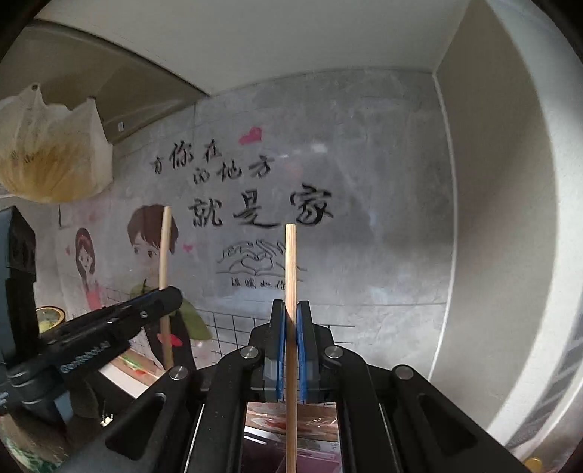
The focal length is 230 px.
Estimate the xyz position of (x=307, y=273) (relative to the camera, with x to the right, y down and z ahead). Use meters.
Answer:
(0.022, 0.053, 0.324)

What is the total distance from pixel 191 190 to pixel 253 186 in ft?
0.382

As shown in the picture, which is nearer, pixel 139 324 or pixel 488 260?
pixel 139 324

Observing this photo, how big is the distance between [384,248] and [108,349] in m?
0.307

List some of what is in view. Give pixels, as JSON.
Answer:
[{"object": "plastic bag", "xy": [44, 153]}]

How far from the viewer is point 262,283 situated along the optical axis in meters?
0.344

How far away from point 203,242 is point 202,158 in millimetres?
140

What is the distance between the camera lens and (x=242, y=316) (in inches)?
14.26

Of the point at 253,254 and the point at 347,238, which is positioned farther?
the point at 253,254

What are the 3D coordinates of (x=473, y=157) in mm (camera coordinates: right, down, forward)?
(209, -94, 193)

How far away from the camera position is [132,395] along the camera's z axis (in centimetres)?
42.4

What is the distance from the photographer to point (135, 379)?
49.5 cm

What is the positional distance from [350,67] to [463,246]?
294 millimetres

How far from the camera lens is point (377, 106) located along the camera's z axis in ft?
0.878

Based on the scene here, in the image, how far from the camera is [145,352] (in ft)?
1.544

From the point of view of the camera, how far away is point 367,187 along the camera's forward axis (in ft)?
0.944

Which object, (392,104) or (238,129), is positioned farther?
(238,129)

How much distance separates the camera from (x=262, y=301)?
348 mm
